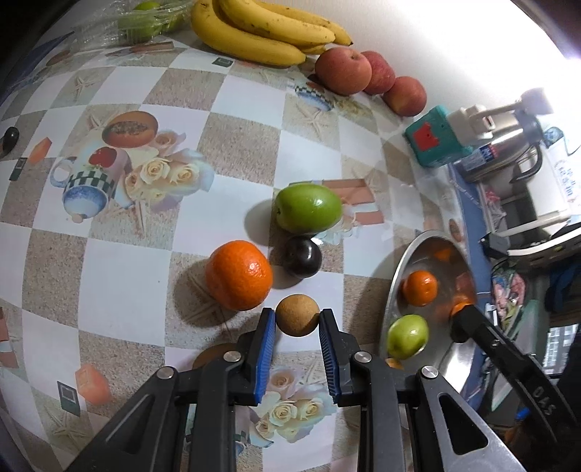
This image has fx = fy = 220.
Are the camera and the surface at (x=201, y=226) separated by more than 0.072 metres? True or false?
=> true
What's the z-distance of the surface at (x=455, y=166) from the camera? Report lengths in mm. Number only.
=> 387
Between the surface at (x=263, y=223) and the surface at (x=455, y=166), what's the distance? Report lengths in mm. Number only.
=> 493
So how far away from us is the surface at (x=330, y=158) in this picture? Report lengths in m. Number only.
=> 0.201
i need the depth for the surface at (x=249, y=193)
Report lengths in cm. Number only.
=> 16.0
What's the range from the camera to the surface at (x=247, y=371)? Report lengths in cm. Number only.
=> 7.4
